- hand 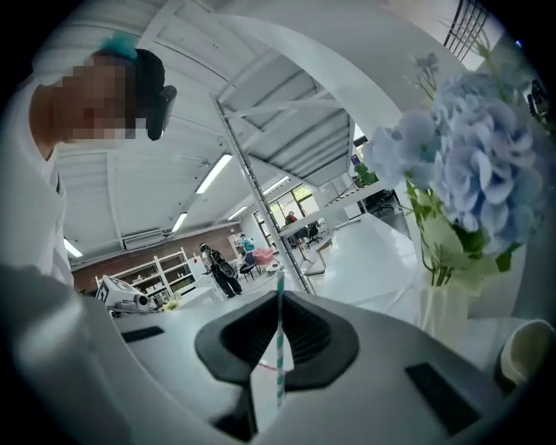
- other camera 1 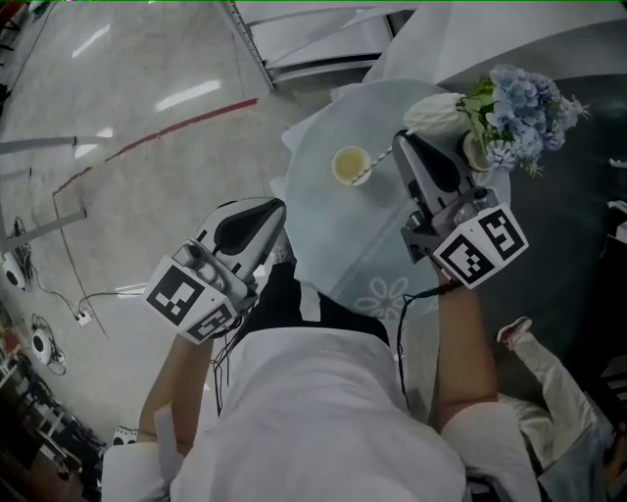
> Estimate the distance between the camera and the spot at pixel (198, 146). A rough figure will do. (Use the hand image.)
~182 cm
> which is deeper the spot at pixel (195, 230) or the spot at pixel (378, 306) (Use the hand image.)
the spot at pixel (195, 230)
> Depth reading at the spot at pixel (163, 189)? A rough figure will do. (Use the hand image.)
~220 cm
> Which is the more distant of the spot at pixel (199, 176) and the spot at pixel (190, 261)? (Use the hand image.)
the spot at pixel (190, 261)
